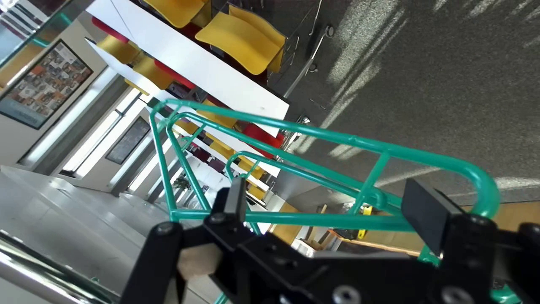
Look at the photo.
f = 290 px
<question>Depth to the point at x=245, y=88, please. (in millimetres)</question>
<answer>2018 millimetres</answer>
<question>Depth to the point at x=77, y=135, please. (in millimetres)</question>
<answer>5261 millimetres</answer>
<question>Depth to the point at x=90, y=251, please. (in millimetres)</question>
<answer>3669 millimetres</answer>
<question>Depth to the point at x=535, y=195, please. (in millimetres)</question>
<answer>2352 millimetres</answer>
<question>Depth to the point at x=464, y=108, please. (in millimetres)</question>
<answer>2016 millimetres</answer>
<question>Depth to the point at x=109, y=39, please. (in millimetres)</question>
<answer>3652 millimetres</answer>
